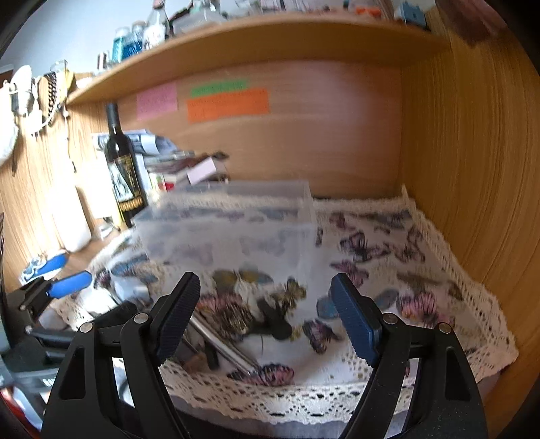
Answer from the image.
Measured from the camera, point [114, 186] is 36 cm away.
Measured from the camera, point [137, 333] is 6 cm away.
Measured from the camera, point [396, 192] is 43 cm away.
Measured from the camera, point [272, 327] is 19 cm away.
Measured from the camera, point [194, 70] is 36 cm away.
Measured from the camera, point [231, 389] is 13 cm away.
